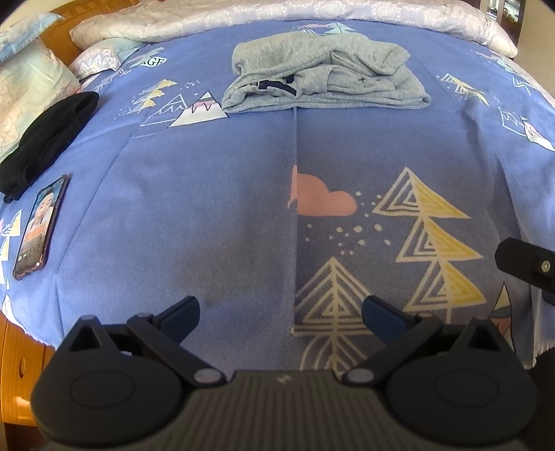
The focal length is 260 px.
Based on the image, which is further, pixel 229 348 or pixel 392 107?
pixel 392 107

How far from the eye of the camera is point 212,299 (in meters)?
0.171

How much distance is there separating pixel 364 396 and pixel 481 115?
419 mm

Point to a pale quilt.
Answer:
(312,14)

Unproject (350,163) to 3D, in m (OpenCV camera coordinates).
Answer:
(0.062, -0.072, 0.231)

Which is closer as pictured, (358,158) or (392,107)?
(358,158)

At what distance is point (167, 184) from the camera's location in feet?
0.788

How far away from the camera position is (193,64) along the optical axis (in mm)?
447

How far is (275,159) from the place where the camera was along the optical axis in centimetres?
24.2

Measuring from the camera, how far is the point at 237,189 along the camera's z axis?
22.5 cm

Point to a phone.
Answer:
(40, 227)

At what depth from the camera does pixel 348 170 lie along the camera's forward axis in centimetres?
22.6

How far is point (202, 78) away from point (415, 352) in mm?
497

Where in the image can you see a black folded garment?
[45,140]

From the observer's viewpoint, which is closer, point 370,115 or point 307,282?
point 307,282

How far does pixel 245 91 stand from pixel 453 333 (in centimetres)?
30.5

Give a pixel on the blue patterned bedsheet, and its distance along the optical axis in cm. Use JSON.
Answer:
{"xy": [215, 194], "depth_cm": 22.4}

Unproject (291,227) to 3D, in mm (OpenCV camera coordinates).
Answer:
(6, -11, 197)

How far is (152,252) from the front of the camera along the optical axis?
197 mm

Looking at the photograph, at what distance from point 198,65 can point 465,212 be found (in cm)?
55.0

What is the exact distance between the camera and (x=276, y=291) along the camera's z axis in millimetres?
170
